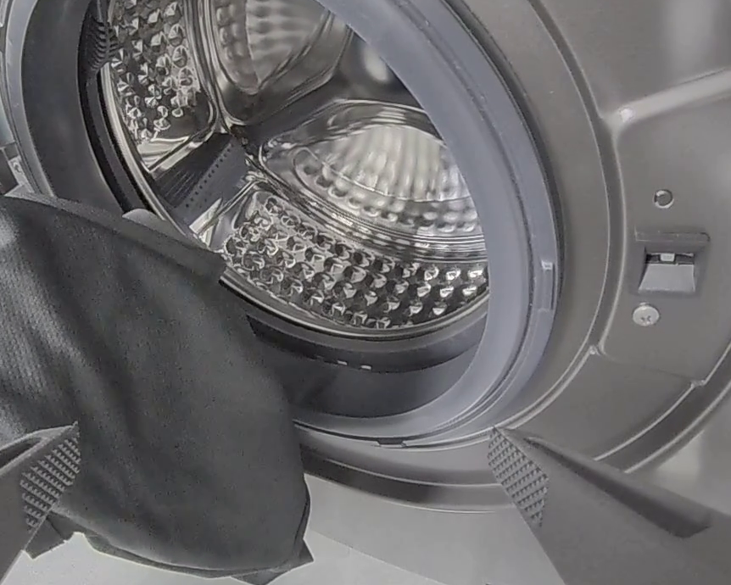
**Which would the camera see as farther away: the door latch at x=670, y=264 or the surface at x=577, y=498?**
the door latch at x=670, y=264

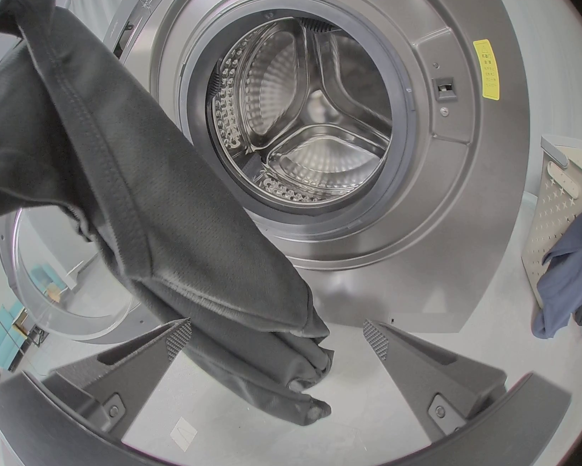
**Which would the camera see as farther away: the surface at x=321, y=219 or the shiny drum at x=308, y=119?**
the shiny drum at x=308, y=119

